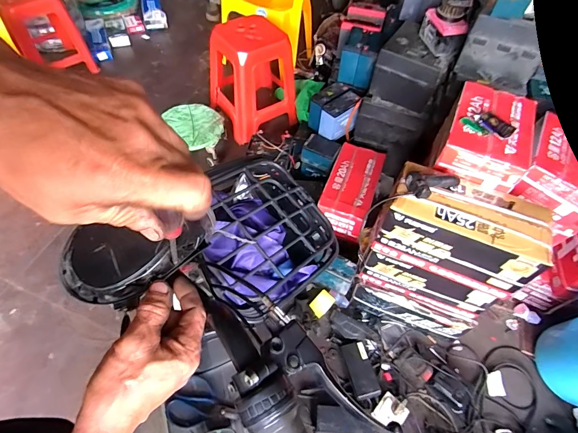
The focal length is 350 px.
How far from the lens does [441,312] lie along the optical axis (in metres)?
1.121

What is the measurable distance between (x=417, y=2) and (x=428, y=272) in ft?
3.686

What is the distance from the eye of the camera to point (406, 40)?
4.231ft

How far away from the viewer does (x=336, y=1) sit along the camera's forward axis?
2.376 metres

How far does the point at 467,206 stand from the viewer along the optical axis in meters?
0.872

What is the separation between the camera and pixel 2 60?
16.3 centimetres

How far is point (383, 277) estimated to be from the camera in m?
1.132

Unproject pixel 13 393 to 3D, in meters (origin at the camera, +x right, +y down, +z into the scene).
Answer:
(-0.846, 0.545, 1.071)

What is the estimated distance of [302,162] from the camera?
1587 millimetres

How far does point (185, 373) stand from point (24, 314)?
1.293 m

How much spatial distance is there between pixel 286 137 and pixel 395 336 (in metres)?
0.936

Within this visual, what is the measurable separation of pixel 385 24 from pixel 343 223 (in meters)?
0.915

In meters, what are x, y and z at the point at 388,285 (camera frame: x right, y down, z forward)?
(0.328, 0.227, 1.144)

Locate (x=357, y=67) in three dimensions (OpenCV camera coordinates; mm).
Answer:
(301, -652, 1524)

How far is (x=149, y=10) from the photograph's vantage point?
7.696 feet

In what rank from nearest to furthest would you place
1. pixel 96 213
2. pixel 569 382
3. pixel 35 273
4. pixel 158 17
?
pixel 96 213 → pixel 569 382 → pixel 35 273 → pixel 158 17

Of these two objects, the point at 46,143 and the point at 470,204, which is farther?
the point at 470,204

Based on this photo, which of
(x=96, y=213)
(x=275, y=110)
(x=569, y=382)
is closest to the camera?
(x=96, y=213)

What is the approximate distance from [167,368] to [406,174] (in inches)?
31.60

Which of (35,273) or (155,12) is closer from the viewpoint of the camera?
(35,273)

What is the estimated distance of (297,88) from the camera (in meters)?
1.794

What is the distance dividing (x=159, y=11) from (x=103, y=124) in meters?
2.672
